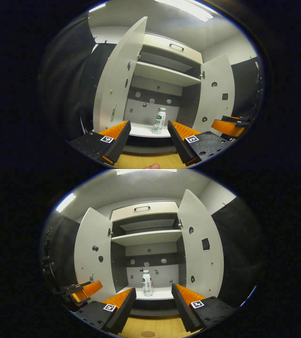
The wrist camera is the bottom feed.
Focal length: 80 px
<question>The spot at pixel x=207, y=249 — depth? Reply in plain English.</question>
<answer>The depth is 19.2 cm.</answer>
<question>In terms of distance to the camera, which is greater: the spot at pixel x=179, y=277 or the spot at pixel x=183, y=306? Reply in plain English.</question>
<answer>The spot at pixel x=179, y=277, it's more distant.</answer>
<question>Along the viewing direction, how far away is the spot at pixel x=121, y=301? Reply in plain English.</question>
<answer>The spot at pixel x=121, y=301 sits about 8.5 cm away.</answer>
